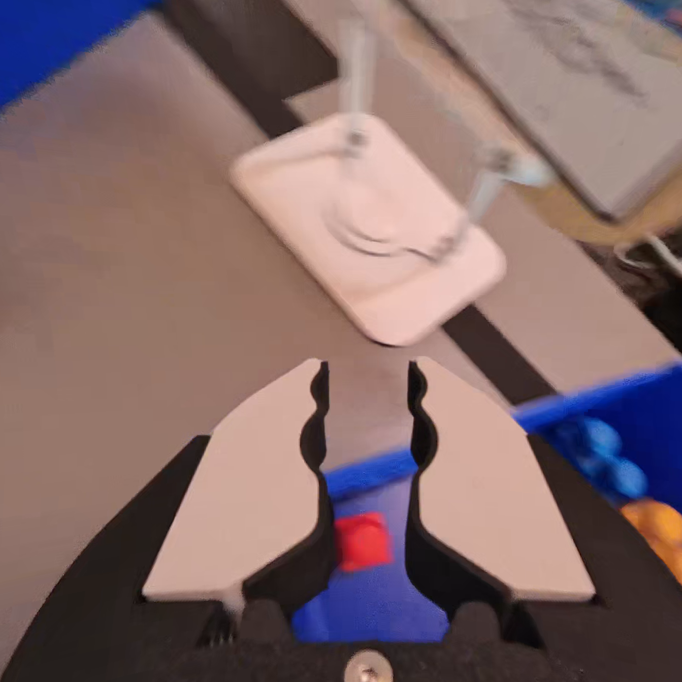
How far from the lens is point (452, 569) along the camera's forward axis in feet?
0.203

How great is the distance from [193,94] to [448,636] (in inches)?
19.26

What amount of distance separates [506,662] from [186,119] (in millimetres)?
470

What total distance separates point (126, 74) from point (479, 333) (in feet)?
1.325

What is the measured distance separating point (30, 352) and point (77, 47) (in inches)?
11.48

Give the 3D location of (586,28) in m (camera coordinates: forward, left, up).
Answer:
(0.187, -0.106, 0.130)

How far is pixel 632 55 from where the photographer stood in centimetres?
17.8

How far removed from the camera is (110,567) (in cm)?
6.4

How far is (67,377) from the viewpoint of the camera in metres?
0.303

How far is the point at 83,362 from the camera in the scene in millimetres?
309

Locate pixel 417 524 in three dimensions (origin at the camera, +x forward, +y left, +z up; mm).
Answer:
(68, -14, -34)

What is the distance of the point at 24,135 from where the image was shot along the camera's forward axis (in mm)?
383

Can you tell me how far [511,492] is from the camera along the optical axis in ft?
0.242

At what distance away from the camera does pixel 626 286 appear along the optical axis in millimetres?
1363

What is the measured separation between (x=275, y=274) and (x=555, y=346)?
265mm

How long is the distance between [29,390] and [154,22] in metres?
0.383

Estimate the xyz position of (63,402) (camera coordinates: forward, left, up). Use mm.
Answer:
(295, 191, -48)

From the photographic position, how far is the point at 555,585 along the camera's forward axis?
5.7 centimetres
